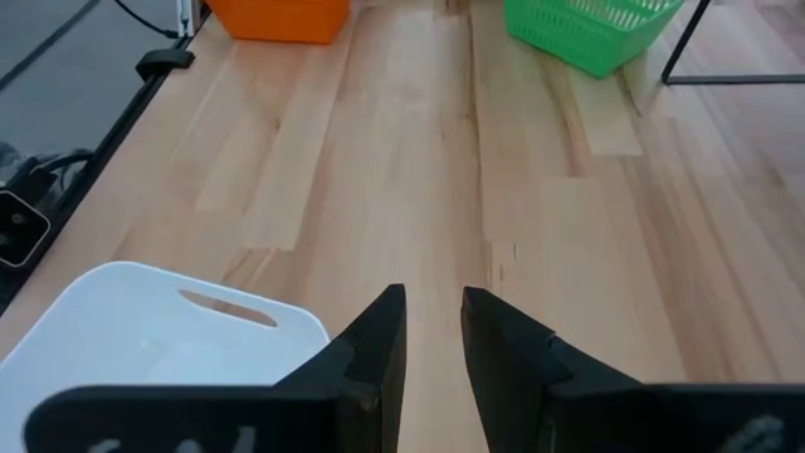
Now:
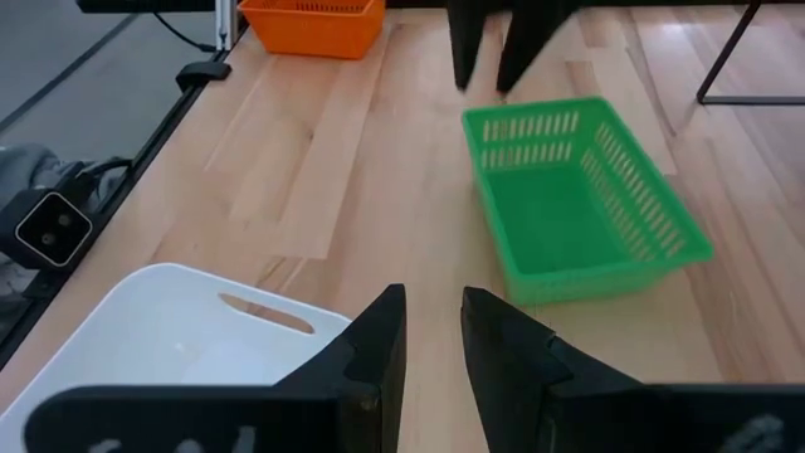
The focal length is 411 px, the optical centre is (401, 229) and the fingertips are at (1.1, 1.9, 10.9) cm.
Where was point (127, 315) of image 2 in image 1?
[83, 315]
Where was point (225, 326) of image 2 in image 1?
[189, 323]
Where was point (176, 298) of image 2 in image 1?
[136, 297]
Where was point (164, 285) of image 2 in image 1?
[120, 282]
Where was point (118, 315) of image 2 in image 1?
[73, 316]
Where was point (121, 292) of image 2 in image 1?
[75, 291]
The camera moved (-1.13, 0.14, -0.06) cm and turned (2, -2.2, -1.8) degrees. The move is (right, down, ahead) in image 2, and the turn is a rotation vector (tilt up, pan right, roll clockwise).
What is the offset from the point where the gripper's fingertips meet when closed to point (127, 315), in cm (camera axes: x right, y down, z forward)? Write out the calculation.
In image 1: (83, 315)
Lens distortion: small
Without the rotation = (83, 315) rotated by (-2, 2.2, 1.8) degrees = (103, 318)
Shift in x = 103 - 127 = -24 px
Pixels from centre = 103 - 401 = -298 px
Depth = (focal length × move right - pixels from centre × move ahead) / shift = (411 × (-1.13) - (-298) × (-0.06)) / (-24) = (-464.43 - 17.88) / (-24) = -482.31 / (-24) = 20.1 cm
Right of the camera ≈ -13.6 cm
Down from the camera ≈ 4.2 cm
From the fingertips = (right, down, depth) - fingertips = (-13.6, 4.2, 20.1) - (1.1, 1.9, 10.9) = (-14.7, 2.3, 9.2) cm
Is that point where the fingertips would close? no
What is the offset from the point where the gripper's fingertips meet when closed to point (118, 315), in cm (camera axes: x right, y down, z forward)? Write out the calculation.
In image 1: (73, 316)
Lens distortion: small
Without the rotation = (73, 316) rotated by (-2, 2.2, 1.8) degrees = (93, 318)
Shift in x = 93 - 118 = -25 px
Pixels from centre = 93 - 401 = -308 px
Depth = (focal length × move right - pixels from centre × move ahead) / shift = (411 × (-1.13) - (-308) × (-0.06)) / (-25) = (-464.43 - 18.48) / (-25) = -482.91 / (-25) = 19.3 cm
Right of the camera ≈ -13.5 cm
Down from the camera ≈ 4.1 cm
From the fingertips = (right, down, depth) - fingertips = (-13.5, 4.1, 19.3) - (1.1, 1.9, 10.9) = (-14.6, 2.2, 8.4) cm
Is that point where the fingertips would close? no
